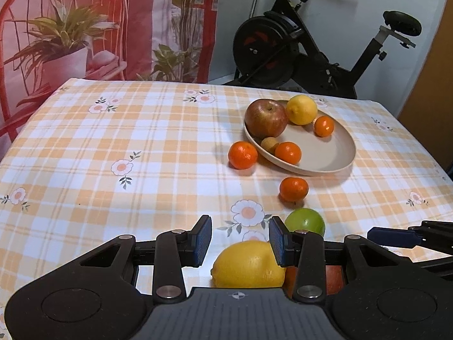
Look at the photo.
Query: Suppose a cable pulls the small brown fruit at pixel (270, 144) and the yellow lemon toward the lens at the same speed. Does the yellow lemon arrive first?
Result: yes
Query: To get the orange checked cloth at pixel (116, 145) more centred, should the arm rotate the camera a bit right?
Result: no
